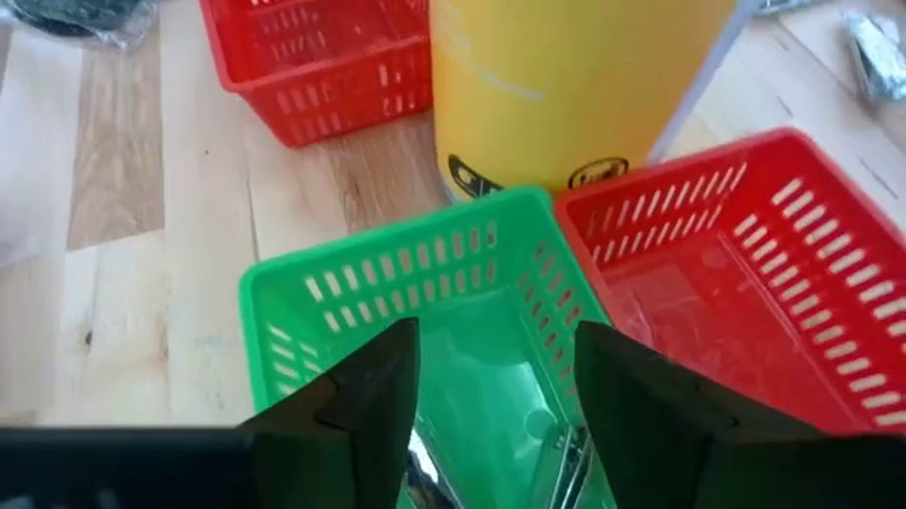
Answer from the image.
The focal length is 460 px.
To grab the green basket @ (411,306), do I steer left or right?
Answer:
That's left.
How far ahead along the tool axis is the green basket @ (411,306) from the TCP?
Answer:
I'd say 3.5 inches.
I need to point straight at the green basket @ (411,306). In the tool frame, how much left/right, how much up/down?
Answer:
It's 1.2 inches to the left and 1.5 inches down.
